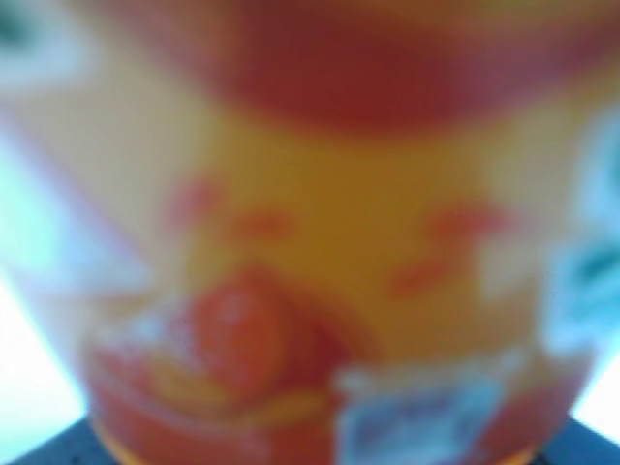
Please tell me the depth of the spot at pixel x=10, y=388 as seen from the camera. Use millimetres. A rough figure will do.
Around 155 mm

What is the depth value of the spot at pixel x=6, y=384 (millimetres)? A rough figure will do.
Around 156 mm

